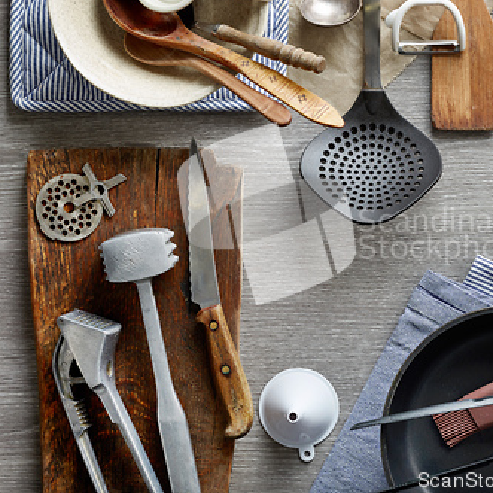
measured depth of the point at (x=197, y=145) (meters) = 0.85
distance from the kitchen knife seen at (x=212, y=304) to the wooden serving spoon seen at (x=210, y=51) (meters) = 0.20
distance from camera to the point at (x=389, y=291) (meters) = 0.86
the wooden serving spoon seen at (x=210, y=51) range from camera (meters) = 0.77
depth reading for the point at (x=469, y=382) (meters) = 0.82
